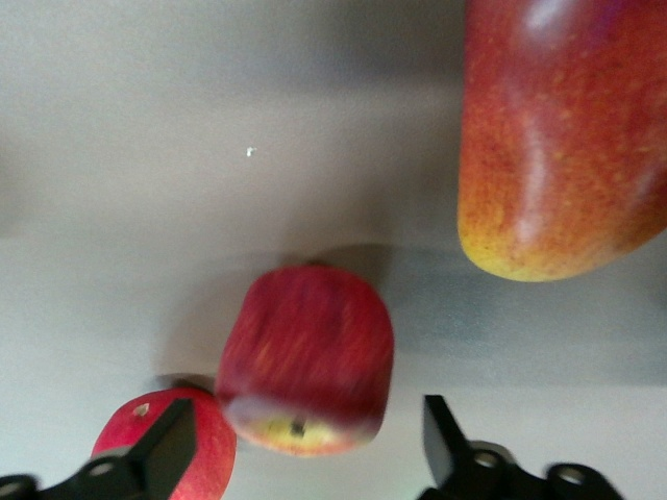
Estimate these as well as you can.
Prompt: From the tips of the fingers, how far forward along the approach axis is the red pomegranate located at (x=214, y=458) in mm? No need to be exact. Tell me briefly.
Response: 54mm along the approach axis.

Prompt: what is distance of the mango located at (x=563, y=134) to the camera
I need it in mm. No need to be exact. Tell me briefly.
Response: It's about 80mm away.

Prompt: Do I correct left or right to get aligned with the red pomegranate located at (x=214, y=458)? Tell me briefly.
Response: Left for the red pomegranate located at (x=214, y=458).

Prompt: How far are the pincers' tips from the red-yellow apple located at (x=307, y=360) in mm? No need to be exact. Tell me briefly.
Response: Distance is 50mm.

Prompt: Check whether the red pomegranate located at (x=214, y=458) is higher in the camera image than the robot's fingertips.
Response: No.

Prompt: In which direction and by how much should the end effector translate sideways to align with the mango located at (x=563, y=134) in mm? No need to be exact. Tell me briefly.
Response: For the mango located at (x=563, y=134): 56mm to the right.

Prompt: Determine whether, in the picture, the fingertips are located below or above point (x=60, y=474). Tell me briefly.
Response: The fingertips appear above point (x=60, y=474) in the picture.

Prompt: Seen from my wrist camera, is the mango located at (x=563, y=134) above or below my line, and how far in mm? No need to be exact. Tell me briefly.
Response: Target offset 93mm up.

